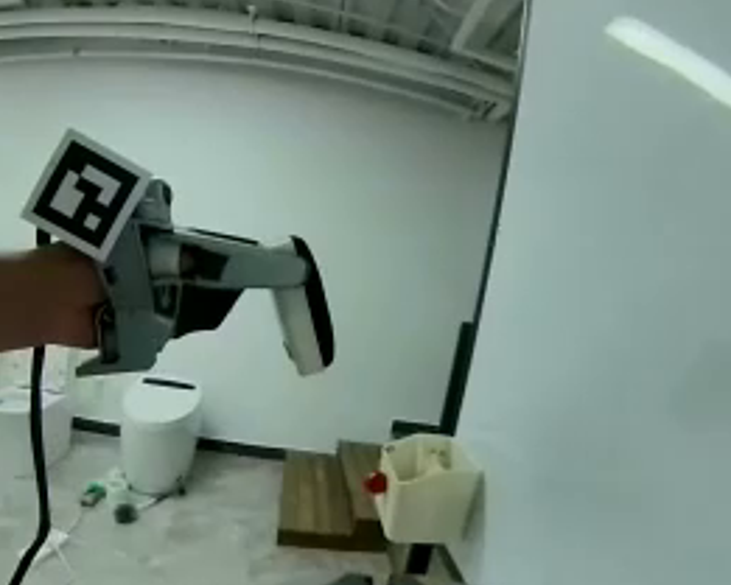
Query: what is distance of the box at column 429, row 491 to the camera
(in meters) Roughly is fine.
Result: Close to 0.4 m.
Query: the depth at the surface at column 130, row 482? (in meters) Roughly is fine.
Result: Looks like 1.8 m.
Query: From where this photo was taken, how far away is the surface at column 194, row 482? (in meters) Roughly is fine.
Result: Approximately 2.1 m.
